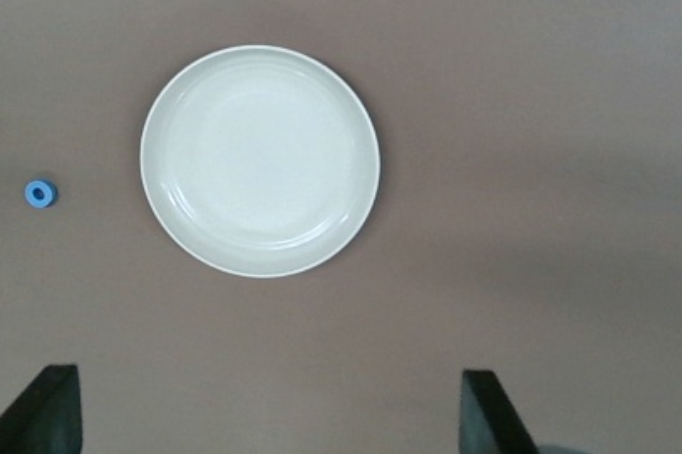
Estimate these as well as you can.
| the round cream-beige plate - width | 7.9 inches |
